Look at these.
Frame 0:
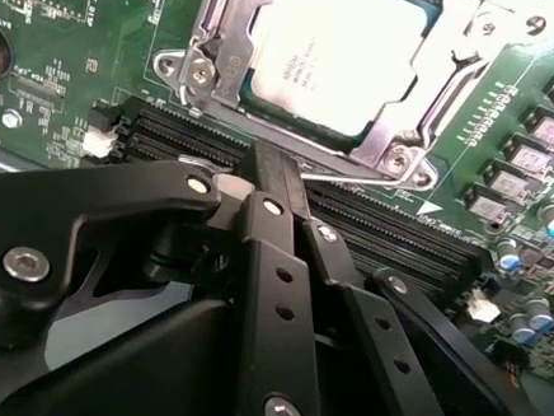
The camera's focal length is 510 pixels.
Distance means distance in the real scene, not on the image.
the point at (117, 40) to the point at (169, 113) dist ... 3.0 centimeters
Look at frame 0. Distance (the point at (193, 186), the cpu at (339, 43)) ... 6.5 centimeters
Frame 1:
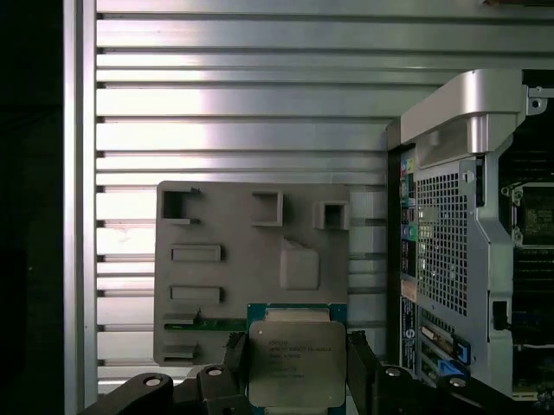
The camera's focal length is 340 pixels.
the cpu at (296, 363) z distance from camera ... 15.0 centimeters
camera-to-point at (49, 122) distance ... 118.1 centimeters
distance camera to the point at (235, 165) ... 39.2 centimeters
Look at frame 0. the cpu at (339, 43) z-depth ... 14.8 centimeters
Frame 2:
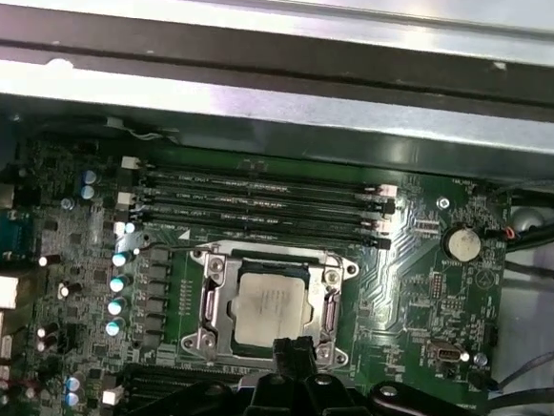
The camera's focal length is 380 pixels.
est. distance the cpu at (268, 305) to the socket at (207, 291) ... 3.8 centimeters
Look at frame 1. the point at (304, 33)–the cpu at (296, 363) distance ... 36.6 centimeters
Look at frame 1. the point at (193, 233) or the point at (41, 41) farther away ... the point at (41, 41)
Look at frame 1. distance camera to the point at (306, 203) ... 38.9 centimeters
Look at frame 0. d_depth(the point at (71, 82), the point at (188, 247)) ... 6.4 centimeters
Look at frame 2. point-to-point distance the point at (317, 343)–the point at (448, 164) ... 12.6 centimeters
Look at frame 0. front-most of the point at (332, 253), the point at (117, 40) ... the point at (332, 253)
